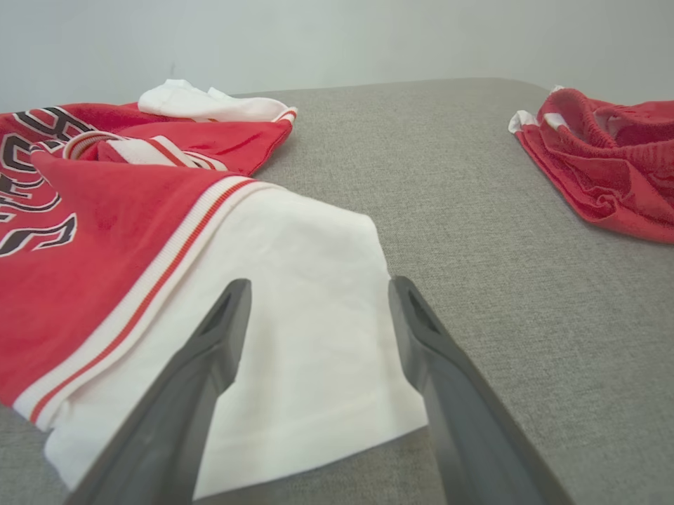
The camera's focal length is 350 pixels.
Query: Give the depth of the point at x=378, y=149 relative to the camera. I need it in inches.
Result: Around 10.0 inches
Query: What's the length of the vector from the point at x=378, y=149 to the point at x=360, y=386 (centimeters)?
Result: Around 18.0 centimeters
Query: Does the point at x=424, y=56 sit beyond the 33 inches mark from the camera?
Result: No
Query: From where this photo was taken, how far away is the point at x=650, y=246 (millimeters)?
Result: Around 183 millimeters
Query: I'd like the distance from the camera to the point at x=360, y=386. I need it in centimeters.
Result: Around 12.6 centimeters
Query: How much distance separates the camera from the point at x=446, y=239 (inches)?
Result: Around 7.3 inches
